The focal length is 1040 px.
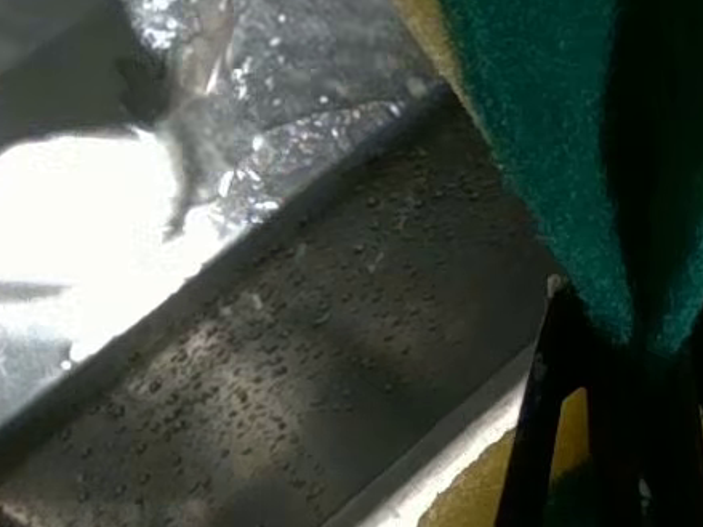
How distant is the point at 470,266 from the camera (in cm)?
41.3

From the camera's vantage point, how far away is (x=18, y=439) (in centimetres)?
43.4

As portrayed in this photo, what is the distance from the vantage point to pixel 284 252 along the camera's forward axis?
454 millimetres

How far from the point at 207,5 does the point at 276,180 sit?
2.91 inches

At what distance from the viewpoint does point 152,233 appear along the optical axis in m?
0.45

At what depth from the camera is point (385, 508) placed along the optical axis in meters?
0.26

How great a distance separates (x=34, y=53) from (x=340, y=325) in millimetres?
154

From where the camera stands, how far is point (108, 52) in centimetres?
43.7

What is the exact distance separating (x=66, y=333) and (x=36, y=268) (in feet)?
0.09

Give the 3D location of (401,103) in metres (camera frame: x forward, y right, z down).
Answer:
(0.471, 0.024, -0.070)

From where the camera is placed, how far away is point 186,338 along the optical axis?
44.1 cm

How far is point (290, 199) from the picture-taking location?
45.9cm

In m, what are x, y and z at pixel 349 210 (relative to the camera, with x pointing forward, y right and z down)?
(0.453, 0.001, -0.022)

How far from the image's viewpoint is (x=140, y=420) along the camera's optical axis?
421 millimetres

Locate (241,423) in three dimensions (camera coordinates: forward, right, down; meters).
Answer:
(0.399, -0.039, 0.060)

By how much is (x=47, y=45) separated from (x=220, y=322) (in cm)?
12.3
